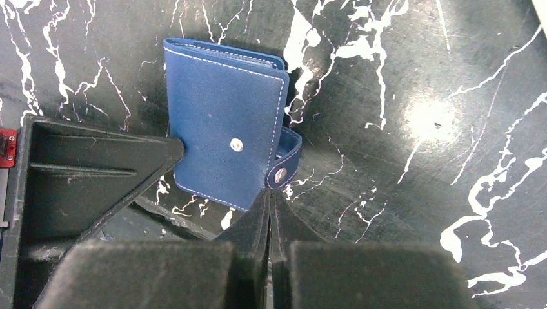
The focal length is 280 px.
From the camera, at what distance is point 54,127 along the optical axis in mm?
138

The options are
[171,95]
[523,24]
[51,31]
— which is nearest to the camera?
[523,24]

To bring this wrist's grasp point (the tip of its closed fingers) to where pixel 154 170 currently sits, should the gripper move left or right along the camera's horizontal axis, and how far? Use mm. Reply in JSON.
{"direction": "left", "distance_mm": 65}

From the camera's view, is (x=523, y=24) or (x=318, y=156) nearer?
(x=523, y=24)

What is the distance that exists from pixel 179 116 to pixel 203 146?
0.94 inches

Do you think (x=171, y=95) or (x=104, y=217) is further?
(x=171, y=95)

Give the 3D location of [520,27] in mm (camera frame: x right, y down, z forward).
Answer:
(108, -57, 122)

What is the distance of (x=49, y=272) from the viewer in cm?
13.1

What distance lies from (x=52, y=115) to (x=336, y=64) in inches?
9.45

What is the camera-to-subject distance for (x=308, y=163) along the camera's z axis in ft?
0.62

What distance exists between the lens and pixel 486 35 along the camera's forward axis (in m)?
0.13

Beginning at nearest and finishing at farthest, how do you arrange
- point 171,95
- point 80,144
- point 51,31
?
1. point 80,144
2. point 171,95
3. point 51,31

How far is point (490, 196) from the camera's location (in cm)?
16.4

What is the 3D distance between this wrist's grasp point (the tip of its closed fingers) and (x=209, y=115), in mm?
56

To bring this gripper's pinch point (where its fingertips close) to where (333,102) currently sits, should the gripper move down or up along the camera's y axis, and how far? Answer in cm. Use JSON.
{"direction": "up", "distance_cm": 5.0}

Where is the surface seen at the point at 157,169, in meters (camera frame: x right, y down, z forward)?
(-0.071, 0.007, 0.170)

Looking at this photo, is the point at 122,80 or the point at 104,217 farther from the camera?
the point at 122,80

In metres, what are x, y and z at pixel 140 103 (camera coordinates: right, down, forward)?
(-0.097, -0.039, 0.204)

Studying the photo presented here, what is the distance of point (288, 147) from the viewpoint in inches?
6.90

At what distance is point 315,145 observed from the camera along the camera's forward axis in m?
0.18

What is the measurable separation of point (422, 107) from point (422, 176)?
0.04 meters

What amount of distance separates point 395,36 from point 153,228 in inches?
10.65

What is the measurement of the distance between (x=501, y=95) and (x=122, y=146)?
20.4 centimetres

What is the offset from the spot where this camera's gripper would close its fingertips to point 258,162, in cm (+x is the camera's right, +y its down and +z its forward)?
(-0.2, -1.4, 2.6)

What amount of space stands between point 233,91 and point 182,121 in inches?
1.80

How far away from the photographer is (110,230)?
0.31 metres

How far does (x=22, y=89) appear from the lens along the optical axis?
9.11 inches
